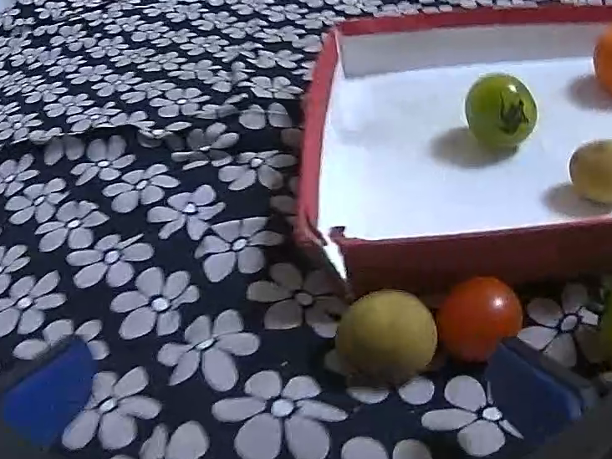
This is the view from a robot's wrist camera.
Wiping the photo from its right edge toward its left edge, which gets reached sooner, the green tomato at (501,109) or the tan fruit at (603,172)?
the tan fruit
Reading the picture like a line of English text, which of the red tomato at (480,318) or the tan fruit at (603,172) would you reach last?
the tan fruit
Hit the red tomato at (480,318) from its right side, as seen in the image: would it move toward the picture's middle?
yes
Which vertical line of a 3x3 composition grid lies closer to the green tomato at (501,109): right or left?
right
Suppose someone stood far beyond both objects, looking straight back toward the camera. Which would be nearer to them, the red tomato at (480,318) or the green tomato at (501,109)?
the green tomato
